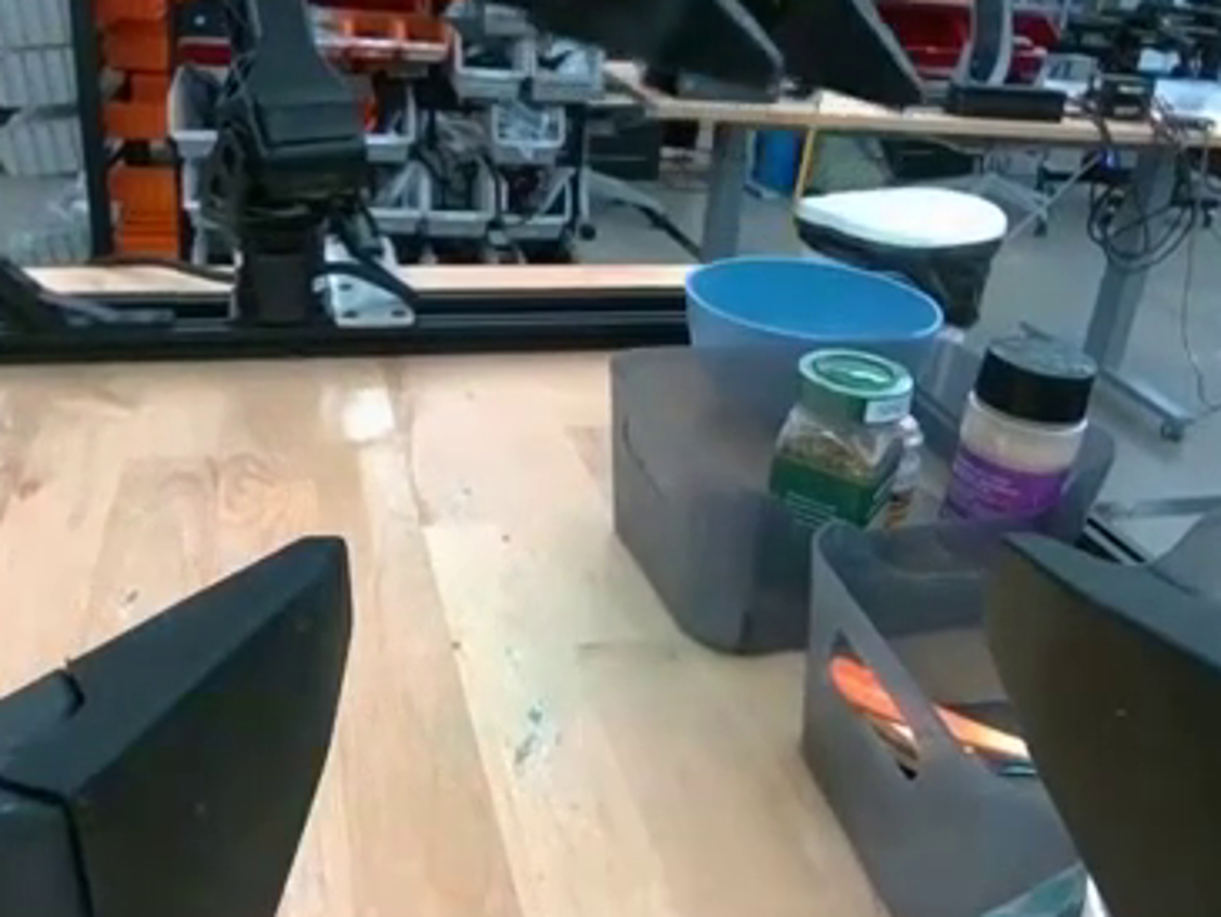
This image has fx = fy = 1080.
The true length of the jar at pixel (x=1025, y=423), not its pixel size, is 3.0 inches.
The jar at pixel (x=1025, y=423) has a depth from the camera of 17.2 inches.
